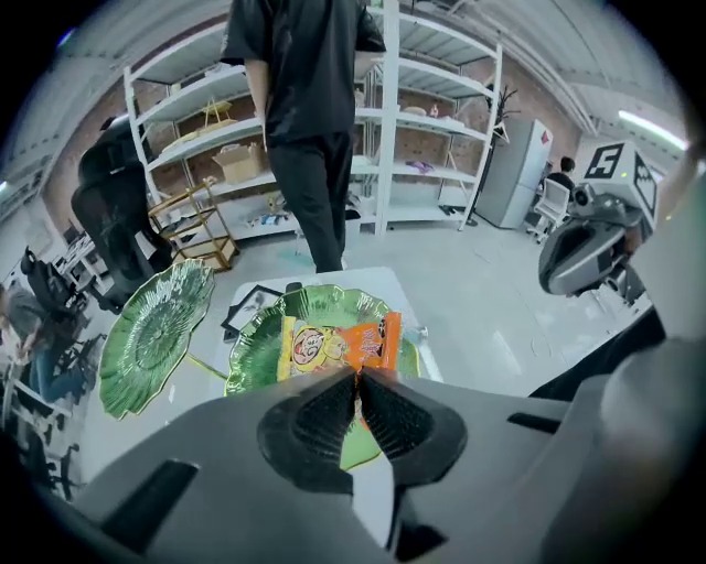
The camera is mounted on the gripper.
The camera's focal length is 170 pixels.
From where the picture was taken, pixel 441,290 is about 105 cm away.
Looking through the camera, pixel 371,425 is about 9 cm away.
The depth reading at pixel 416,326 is 38 cm.
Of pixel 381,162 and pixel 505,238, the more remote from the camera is pixel 505,238.
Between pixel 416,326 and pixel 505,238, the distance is 227 cm.
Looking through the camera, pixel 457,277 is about 114 cm away.
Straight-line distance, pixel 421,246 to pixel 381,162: 78 cm.
